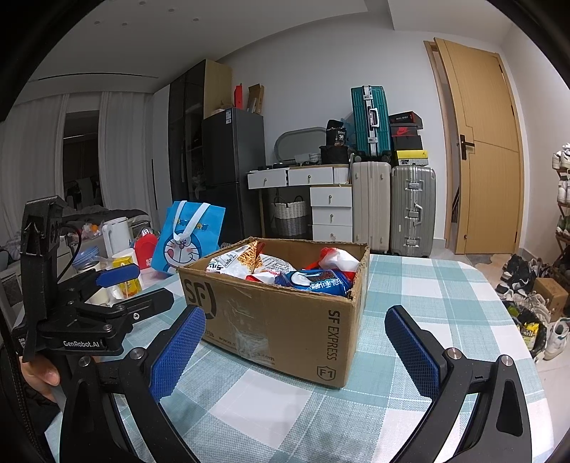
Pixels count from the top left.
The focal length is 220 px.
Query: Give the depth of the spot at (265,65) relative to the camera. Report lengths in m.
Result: 2.15
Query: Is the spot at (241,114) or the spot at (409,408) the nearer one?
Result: spot at (409,408)
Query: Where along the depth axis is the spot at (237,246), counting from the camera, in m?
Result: 0.33
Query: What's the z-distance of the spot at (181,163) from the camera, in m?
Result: 2.66
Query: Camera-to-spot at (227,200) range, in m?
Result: 2.31
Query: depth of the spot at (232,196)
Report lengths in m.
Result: 2.24
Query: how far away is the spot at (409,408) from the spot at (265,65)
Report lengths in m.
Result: 3.30
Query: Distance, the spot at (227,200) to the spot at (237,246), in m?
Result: 2.16
